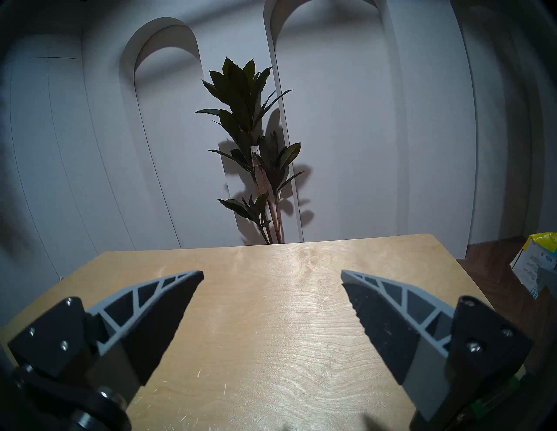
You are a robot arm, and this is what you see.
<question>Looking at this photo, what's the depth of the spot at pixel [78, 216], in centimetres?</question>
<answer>~153.9 cm</answer>
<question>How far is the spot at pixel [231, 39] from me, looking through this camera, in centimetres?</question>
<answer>~126.0 cm</answer>
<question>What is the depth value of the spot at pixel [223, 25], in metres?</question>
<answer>~1.232 m</answer>
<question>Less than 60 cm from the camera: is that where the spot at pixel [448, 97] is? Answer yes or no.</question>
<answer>No</answer>
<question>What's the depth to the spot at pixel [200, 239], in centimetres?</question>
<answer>~209.5 cm</answer>
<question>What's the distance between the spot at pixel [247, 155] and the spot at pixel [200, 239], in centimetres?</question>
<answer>~115.0 cm</answer>
